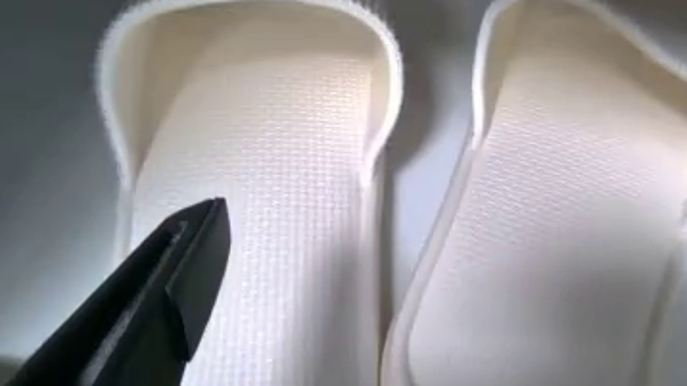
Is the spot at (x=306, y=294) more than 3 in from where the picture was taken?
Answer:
Yes.
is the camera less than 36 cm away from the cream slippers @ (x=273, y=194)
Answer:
Yes.
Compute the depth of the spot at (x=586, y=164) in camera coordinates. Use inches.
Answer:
7.0 in.
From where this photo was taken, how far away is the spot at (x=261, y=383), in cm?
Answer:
14.3 cm.
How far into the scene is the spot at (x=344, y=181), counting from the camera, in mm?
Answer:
176 mm.
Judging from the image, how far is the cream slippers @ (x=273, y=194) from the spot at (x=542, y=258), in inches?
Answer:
2.9 in.
